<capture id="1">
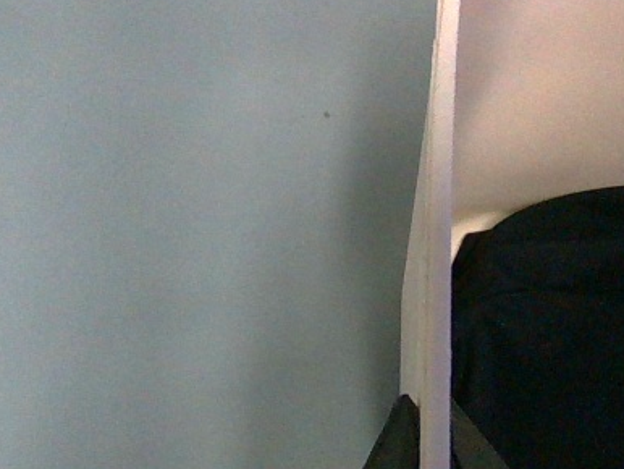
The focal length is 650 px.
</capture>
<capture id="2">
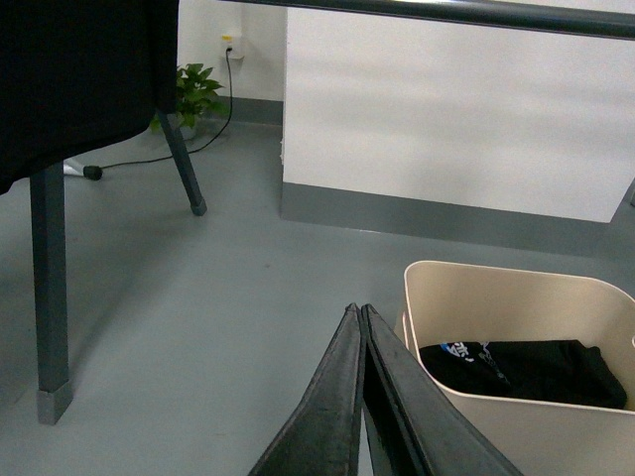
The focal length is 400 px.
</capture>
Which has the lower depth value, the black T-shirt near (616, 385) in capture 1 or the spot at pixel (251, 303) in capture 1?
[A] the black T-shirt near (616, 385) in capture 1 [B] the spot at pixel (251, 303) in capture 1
[A] the black T-shirt near (616, 385) in capture 1
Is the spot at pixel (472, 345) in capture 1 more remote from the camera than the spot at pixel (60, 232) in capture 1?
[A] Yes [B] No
[B] No
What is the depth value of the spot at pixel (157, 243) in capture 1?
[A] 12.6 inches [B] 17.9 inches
[A] 12.6 inches
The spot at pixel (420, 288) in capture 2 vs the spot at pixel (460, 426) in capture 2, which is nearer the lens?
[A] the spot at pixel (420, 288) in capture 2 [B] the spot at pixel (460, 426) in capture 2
[B] the spot at pixel (460, 426) in capture 2
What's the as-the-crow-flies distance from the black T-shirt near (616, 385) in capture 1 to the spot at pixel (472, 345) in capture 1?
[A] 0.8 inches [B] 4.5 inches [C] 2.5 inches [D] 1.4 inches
[C] 2.5 inches
